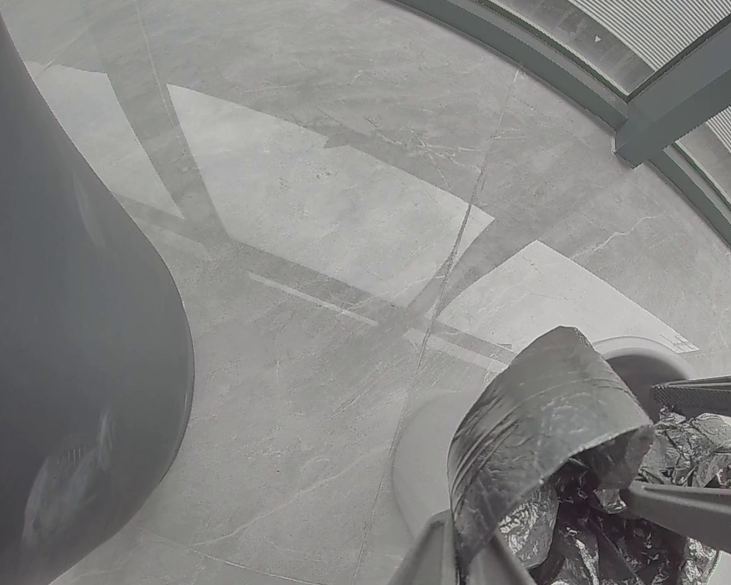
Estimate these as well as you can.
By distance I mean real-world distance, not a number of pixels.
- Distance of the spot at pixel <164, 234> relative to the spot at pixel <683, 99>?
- 84.3 cm
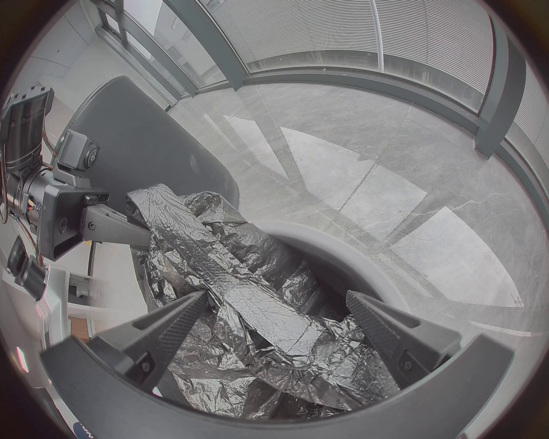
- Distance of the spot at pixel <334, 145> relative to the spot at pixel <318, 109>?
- 22.0 cm
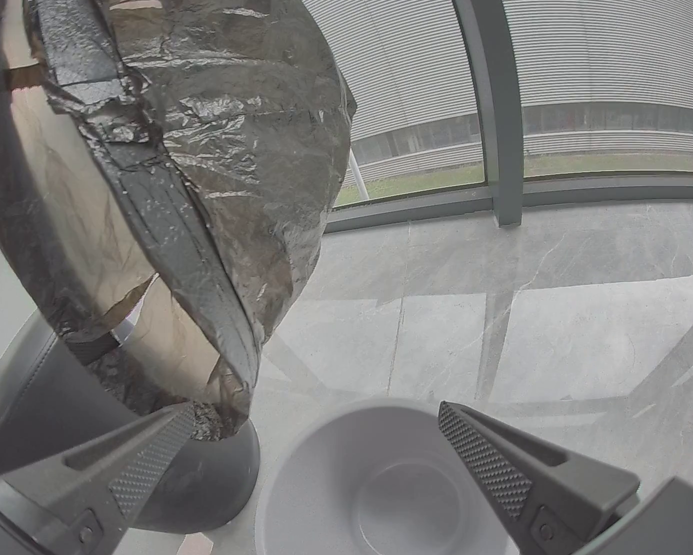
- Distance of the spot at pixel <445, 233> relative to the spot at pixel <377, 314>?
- 32.8 cm
